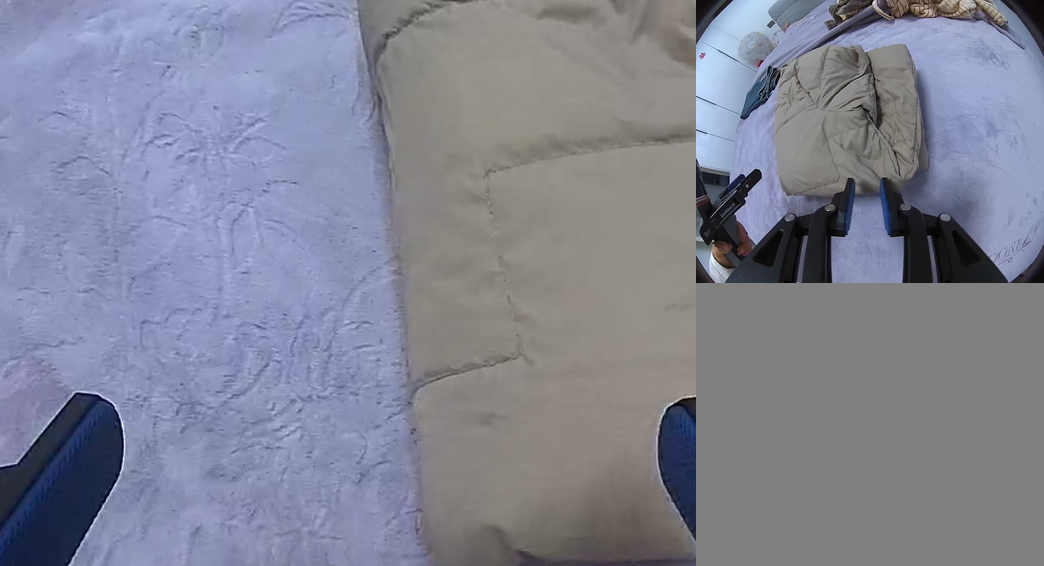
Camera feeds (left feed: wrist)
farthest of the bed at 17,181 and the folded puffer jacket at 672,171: the bed
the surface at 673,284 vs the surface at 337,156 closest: the surface at 673,284
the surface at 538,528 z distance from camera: 16.8 cm
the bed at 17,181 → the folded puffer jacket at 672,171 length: 28.7 cm
